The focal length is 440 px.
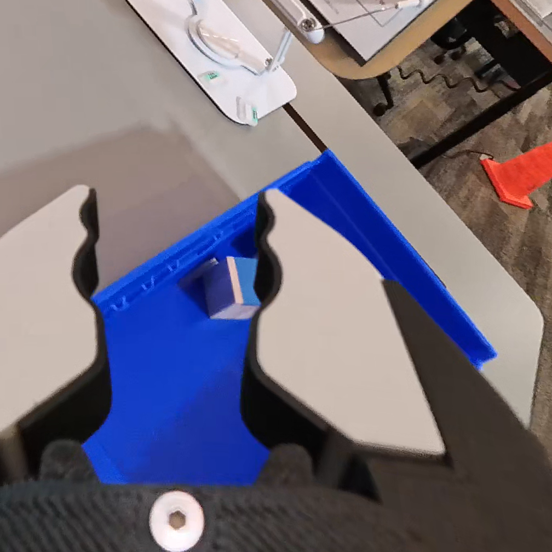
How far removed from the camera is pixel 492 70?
13.000ft

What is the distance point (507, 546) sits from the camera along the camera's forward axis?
65 mm

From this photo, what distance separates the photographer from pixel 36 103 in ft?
1.078

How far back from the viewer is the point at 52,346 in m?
0.072

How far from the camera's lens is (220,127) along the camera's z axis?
0.471m

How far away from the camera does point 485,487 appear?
0.070m

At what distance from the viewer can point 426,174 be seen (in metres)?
2.435

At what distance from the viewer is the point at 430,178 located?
2439 mm

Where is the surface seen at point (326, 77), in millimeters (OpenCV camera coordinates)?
(71, -307, 668)

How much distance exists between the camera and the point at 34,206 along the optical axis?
29.9cm
